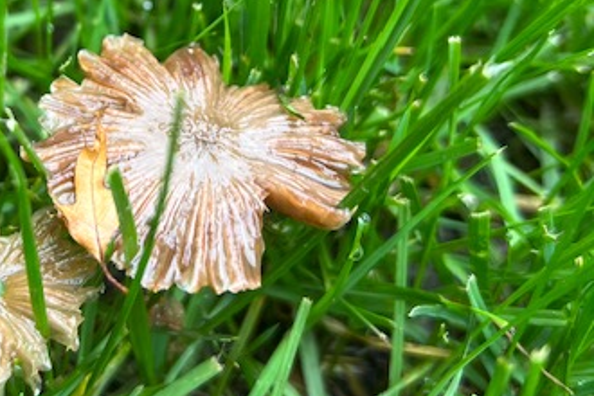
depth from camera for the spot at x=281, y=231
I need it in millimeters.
Approx. 225 millimeters.
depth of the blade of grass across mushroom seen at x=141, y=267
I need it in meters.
Approx. 0.196 meters.
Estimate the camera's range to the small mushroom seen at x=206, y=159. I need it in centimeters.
Approx. 21.2 centimeters.
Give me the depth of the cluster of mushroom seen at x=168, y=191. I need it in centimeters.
Approx. 20.7 centimeters.
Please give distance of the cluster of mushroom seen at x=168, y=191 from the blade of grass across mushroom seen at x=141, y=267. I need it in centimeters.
Approx. 1.4 centimeters.
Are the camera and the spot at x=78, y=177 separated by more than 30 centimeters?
No.
